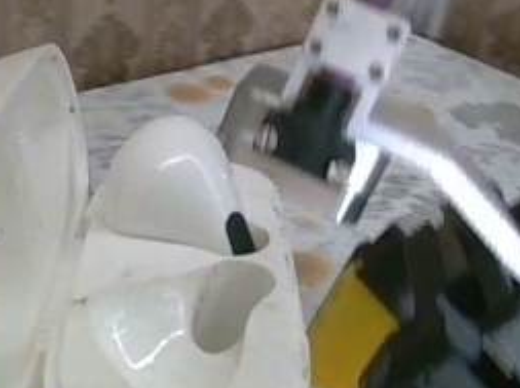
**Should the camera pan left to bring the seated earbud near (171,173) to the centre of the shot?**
yes

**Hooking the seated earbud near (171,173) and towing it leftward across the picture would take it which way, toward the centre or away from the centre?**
away from the centre

